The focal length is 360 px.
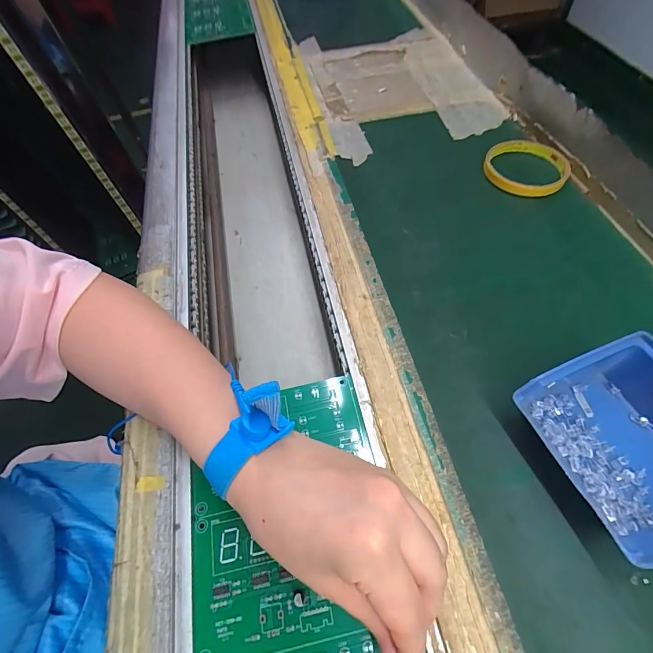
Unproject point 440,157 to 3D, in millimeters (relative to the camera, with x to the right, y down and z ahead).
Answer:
(133, -197, 420)

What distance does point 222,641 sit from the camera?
0.207 metres

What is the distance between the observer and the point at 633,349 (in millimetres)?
233

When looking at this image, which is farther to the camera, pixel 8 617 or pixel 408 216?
pixel 408 216

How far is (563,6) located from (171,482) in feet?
7.987

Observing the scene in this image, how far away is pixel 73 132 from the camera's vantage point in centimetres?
61.7

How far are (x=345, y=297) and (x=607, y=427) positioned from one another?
0.685 ft

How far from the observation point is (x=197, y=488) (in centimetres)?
25.2

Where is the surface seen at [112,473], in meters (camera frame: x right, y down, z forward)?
(-0.224, 0.153, 0.377)

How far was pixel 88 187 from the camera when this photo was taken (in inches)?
34.88

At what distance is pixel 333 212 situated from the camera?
1.234ft

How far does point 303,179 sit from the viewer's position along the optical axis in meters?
0.424

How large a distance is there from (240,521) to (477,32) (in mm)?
645

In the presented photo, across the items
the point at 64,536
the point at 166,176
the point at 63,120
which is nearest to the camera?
the point at 64,536

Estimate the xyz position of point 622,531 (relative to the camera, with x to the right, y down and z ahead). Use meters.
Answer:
(0.169, 0.117, 0.206)

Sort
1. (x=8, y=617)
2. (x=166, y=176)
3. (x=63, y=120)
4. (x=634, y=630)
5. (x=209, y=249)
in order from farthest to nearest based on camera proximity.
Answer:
(x=63, y=120), (x=209, y=249), (x=166, y=176), (x=8, y=617), (x=634, y=630)

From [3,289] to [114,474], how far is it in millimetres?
231

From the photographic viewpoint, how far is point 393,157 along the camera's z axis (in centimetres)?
42.4

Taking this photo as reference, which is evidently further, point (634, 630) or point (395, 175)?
point (395, 175)

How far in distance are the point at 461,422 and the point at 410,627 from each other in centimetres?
13.2

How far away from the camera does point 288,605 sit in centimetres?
21.2

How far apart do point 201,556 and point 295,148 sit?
1.466 ft

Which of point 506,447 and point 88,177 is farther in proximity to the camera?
point 88,177
